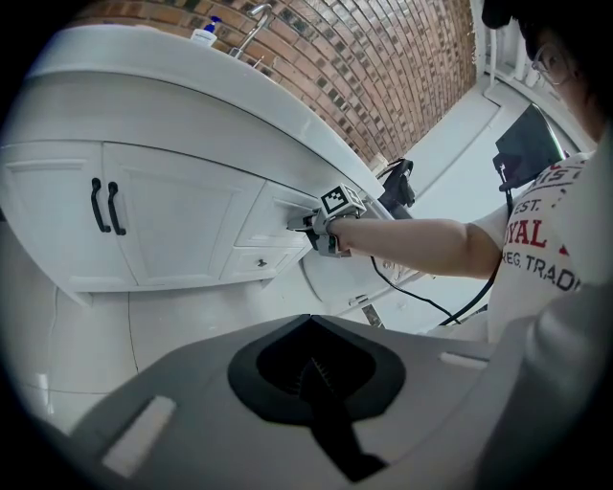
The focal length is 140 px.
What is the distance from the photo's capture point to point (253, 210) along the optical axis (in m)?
0.34

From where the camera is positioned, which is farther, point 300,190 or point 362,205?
point 300,190

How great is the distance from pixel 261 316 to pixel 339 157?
0.82m

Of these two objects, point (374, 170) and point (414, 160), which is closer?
point (374, 170)

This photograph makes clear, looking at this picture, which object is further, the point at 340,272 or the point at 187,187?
the point at 340,272

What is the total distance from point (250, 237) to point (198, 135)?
0.978ft

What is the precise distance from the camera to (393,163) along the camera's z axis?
0.96m

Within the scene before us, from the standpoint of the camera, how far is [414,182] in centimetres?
116.6

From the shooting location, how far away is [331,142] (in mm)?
239

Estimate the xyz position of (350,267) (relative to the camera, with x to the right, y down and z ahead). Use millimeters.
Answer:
(269, 157, 924)

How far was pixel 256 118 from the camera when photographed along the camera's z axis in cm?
18.0

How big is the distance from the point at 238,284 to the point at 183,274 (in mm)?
388

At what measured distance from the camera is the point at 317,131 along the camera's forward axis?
211 mm

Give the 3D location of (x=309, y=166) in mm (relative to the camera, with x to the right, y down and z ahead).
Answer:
(1, -176, 304)

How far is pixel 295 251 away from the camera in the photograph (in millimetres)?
617

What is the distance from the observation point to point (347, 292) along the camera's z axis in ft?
3.15

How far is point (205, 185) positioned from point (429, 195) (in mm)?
1601
